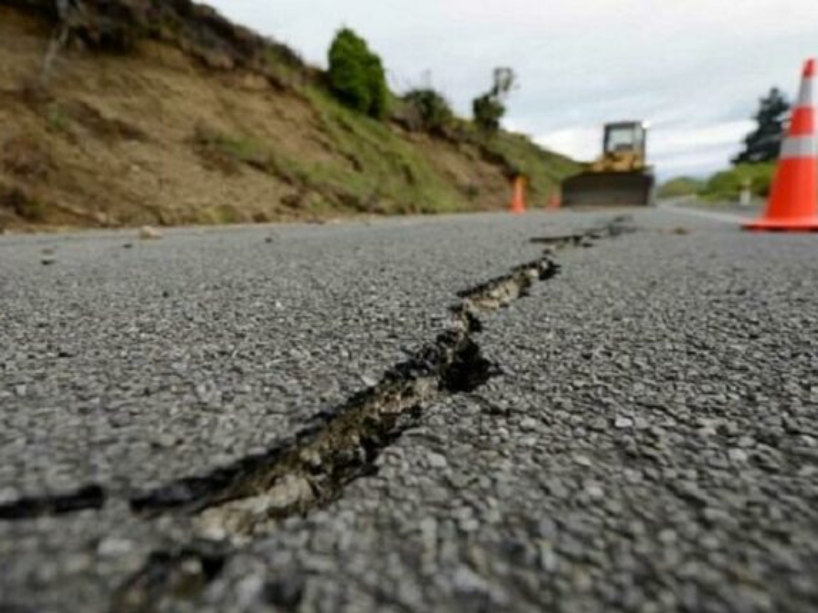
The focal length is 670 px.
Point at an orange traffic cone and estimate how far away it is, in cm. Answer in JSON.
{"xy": [798, 170], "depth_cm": 345.0}
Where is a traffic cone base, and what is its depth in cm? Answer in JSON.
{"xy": [798, 226], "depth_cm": 347.5}
